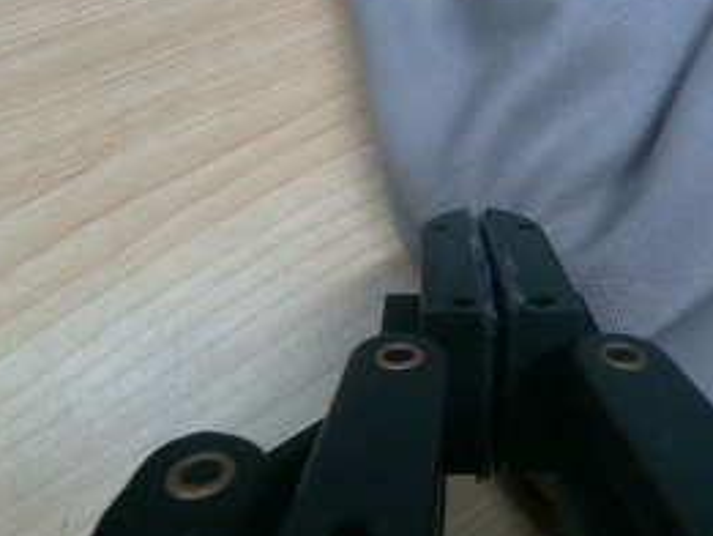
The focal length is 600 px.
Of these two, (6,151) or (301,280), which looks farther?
(6,151)

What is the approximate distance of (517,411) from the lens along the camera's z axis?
78 mm

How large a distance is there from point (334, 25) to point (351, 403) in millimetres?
115

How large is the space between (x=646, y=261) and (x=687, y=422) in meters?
0.046

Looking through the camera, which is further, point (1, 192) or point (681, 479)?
point (1, 192)

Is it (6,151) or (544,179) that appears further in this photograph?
(6,151)

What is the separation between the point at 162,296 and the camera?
12.3 cm

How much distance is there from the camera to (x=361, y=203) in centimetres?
12.7

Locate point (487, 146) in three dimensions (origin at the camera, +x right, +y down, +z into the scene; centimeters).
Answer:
(2.7, -2.5, 11.7)

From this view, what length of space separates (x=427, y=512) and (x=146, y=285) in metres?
0.089

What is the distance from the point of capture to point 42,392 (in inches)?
4.60

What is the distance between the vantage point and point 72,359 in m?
0.119

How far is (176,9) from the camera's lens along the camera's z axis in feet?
0.527

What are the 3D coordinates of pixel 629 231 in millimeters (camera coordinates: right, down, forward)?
(49, -7, 102)

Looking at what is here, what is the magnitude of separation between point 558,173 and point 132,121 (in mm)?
99

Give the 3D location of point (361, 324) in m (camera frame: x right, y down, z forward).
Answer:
(0.001, 0.011, 0.115)

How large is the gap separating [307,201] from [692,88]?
8.9cm

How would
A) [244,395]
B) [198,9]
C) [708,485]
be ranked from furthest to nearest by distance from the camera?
[198,9] > [244,395] > [708,485]

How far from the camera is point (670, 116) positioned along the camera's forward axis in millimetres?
119

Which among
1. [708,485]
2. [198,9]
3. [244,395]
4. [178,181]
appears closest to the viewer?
[708,485]

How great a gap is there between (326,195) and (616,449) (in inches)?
3.34

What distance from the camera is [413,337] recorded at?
0.076 m

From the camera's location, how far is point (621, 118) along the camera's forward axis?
121 millimetres
